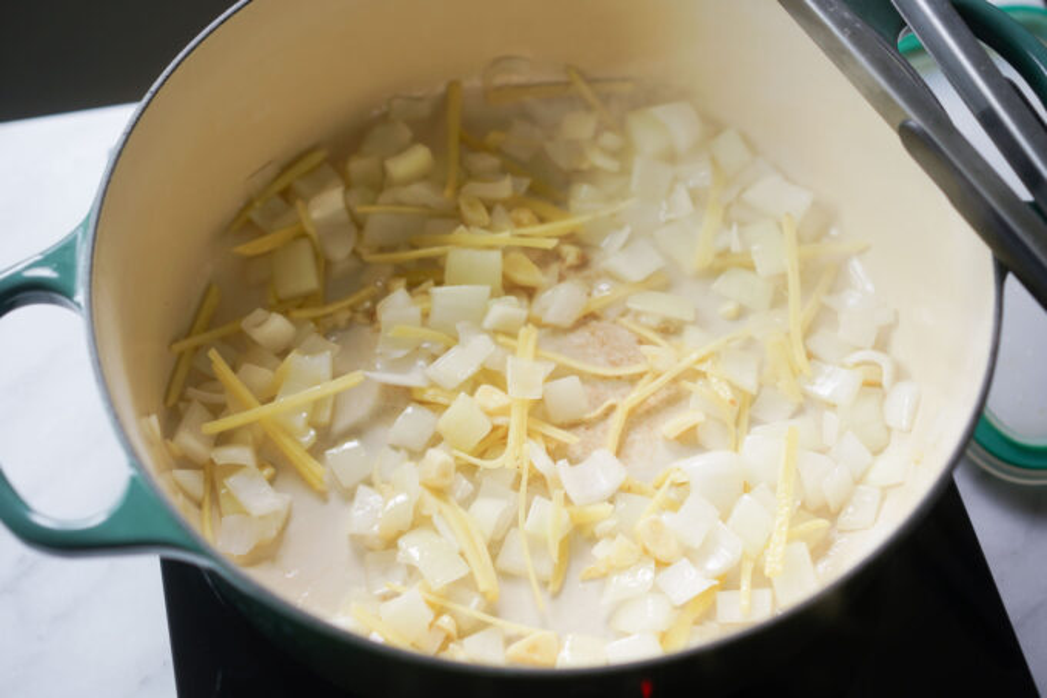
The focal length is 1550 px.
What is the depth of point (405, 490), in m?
0.371
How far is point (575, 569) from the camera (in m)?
0.368
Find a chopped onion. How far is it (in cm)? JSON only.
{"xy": [333, 224], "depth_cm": 41.7}
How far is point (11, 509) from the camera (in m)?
0.306
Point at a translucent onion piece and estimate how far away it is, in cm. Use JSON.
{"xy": [592, 478], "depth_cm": 37.5}
